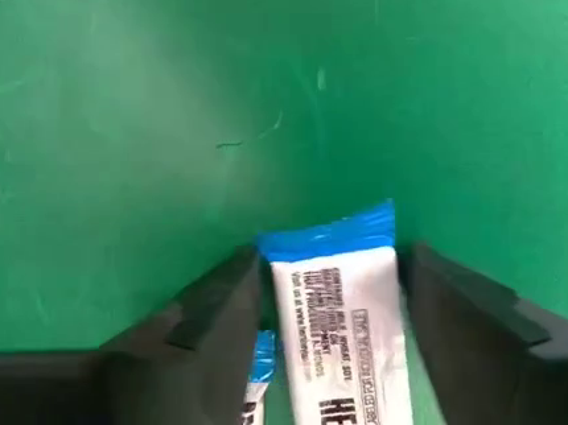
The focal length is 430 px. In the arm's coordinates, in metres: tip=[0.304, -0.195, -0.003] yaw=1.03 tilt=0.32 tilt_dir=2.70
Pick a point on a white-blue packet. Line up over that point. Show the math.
White-blue packet: at (341, 306)
Where the gripper would land: (338, 260)
Error right in the picture ≈ 0.000 m
Error up in the picture ≈ -0.010 m
Picture right, in the arm's axes = (cos(yaw), sin(yaw)) = (cos(1.03), sin(1.03)) = (0.515, 0.857)
Picture up, in the arm's axes = (-sin(yaw), cos(yaw)) = (-0.857, 0.515)
Move = error right × picture right + error up × picture up = 0.000 × (0.515, 0.857) + (-0.010) × (-0.857, 0.515) = (0.009, -0.005) m
New position = tip + move = (0.304, -0.195) + (0.009, -0.005) = (0.313, -0.200) m
Distance to move = √(0.009² + (-0.005)²) = 0.010 m
Already lined up (within 0.02 m)? 0.010 < 0.02, so yes
